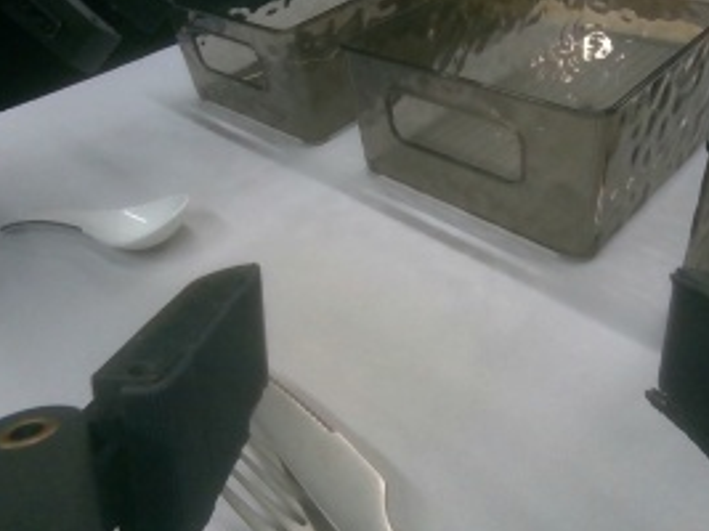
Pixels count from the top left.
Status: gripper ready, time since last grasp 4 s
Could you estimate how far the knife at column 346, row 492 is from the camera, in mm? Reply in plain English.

The estimated depth of the knife at column 346, row 492 from the camera is 192 mm.

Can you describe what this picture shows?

Two see-through grey bins, a white spoon, and a fork and knife lie on a white surface, with dark gripper fingers in the foreground.

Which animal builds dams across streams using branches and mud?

The beaver

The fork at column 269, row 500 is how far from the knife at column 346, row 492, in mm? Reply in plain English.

In the real scene, the knife at column 346, row 492 and the fork at column 269, row 500 are separated by 28 mm, point to point.

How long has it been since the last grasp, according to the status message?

4 s

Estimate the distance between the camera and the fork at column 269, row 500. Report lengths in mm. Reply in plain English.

The distance between the lens and the fork at column 269, row 500 is 200 mm.

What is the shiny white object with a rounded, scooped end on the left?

A spoon

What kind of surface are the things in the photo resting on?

A flat white surface

